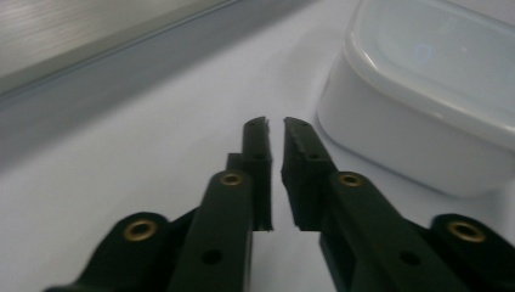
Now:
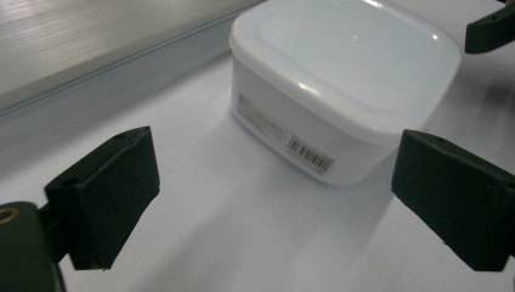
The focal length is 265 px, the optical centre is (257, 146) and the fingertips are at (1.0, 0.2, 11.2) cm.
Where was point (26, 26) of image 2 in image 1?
[16, 6]
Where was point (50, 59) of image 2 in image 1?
[47, 40]
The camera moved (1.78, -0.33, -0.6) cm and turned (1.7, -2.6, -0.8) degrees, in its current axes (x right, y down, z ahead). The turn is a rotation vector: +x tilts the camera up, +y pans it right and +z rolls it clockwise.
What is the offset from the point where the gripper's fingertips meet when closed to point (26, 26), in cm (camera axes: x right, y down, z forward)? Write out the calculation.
Match in image 1: (16, 6)
Lens distortion: small, but the parallax is too slight for a reliable depth
Depth ≈ 19.8 cm
Right of the camera ≈ -17.5 cm
Down from the camera ≈ -9.1 cm
From the fingertips = (right, down, depth) − fingertips = (-17.5, -9.1, 19.8) − (1.0, 0.2, 11.2) = (-18.5, -9.3, 8.6) cm
Between the fingers? no
